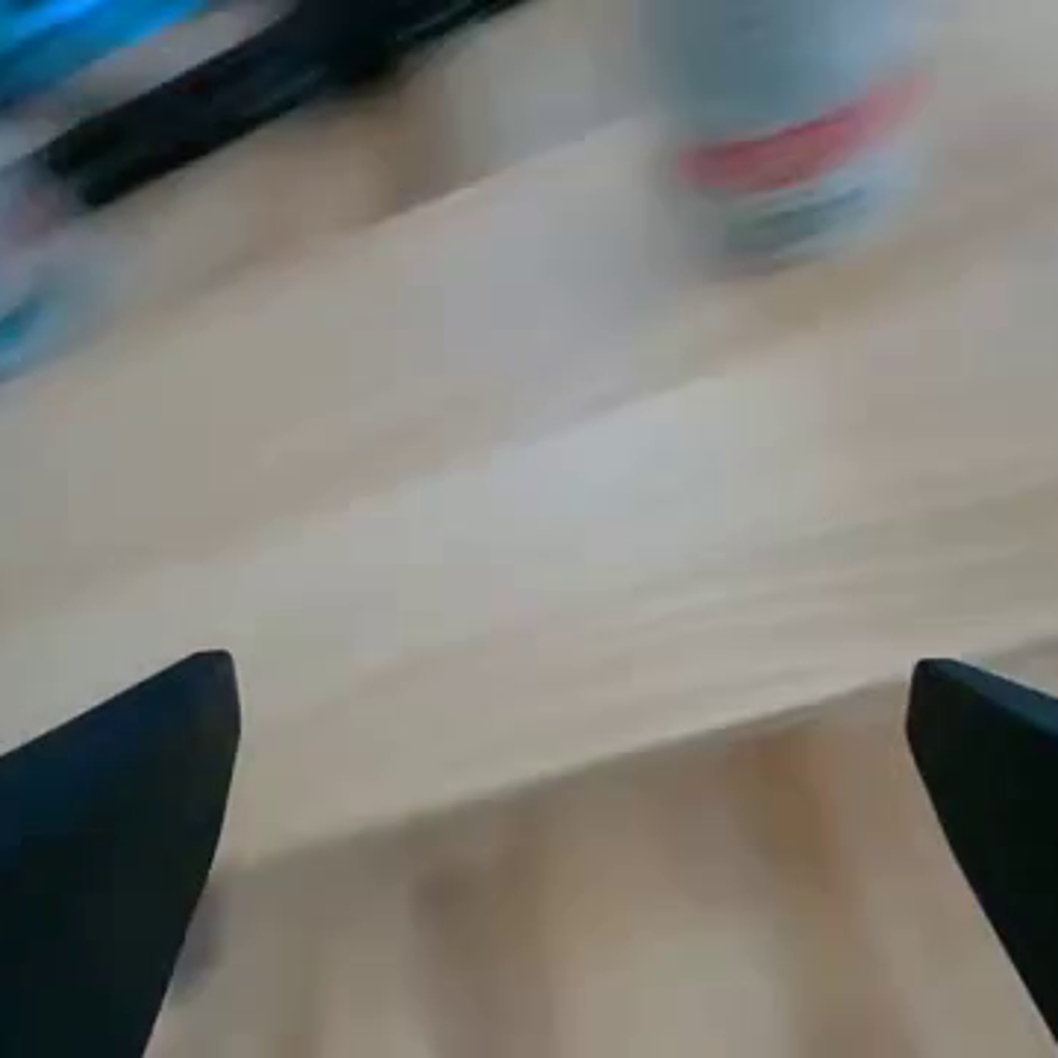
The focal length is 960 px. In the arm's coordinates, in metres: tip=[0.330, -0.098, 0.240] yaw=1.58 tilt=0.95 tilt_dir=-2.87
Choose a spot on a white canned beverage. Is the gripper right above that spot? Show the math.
White canned beverage: pixel (756, 133)
Spot straight below the gripper: (804, 961)
Error right in the picture ~ 0.030 m (as if seen from straight overhead; perspective puts the point's pixel left of the landing spot)
Error up in the picture ~ 0.163 m
Picture right, in the arm's axes = (cos(yaw), sin(yaw)) = (cos(1.58), sin(1.58)) = (-0.009, 1.000)
Picture up, in the arm's axes = (-sin(yaw), cos(yaw)) = (-1.000, -0.009)
Move = error right * picture right + error up * picture up = 0.030 * (-0.009, 1.000) + 0.163 * (-1.000, -0.009) = (-0.163, 0.029) m
New position = tip + move = (0.330, -0.098) + (-0.163, 0.029) = (0.167, -0.069) m
Length of the move = sqrt((-0.163)**2 + 0.029**2) = 0.166 m
Lined up (within 0.02 m)? 0.166 >= 0.02, so no
